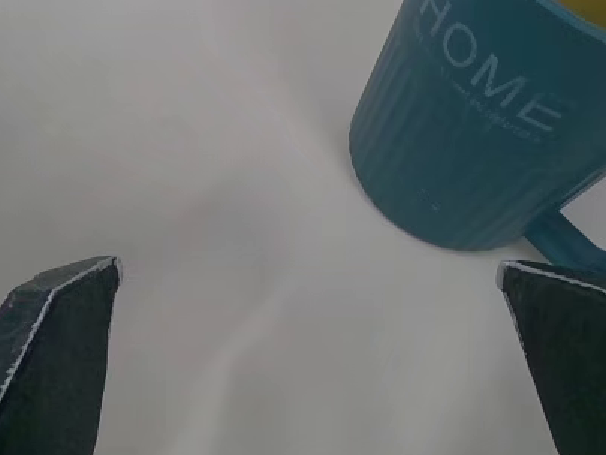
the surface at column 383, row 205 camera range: 193 mm
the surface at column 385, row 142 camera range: 178 mm
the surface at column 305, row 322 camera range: 170 mm
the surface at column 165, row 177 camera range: 181 mm
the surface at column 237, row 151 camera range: 193 mm
